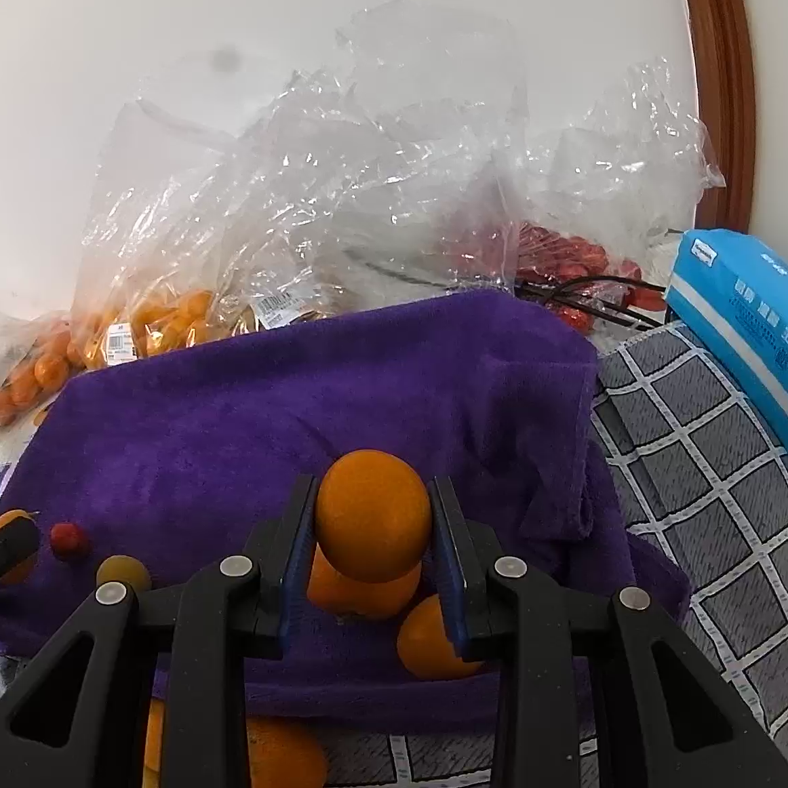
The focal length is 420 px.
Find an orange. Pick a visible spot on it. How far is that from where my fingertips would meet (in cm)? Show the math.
Where the fingertips would meet: at (376, 496), depth ≈ 12.9 cm
Orange: at (371, 500), depth ≈ 9.9 cm
Forward = object depth - fingertip depth = 9.9 - 12.9 = -3.0 cm
Right of the fingertips ≈ -0.2 cm
Down from the fingertips ≈ -0.8 cm
Distance = sqrt(forward^2 + right^2 + down^2) = sqrt((-3.0)^2 + (-0.2)^2 + (-0.8)^2) = 3.1 cm
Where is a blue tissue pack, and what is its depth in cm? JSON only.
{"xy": [713, 285], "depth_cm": 17.5}
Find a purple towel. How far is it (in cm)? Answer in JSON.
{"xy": [171, 454], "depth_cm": 23.4}
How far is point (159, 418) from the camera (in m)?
0.258
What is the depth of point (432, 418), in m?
0.216
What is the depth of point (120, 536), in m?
0.192
